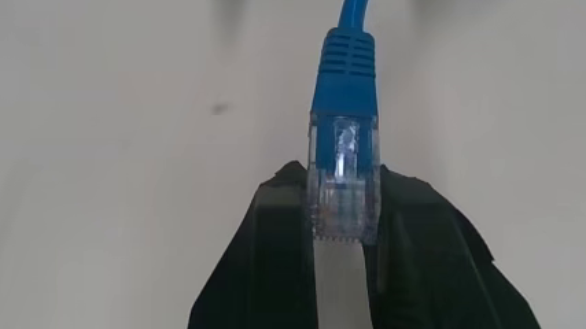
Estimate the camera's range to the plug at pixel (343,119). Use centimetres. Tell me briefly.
From where the picture was taken, the plug at pixel (343,119) is about 9.1 centimetres away.
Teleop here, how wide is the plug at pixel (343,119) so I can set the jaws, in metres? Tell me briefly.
The plug at pixel (343,119) measures 0.011 metres across.
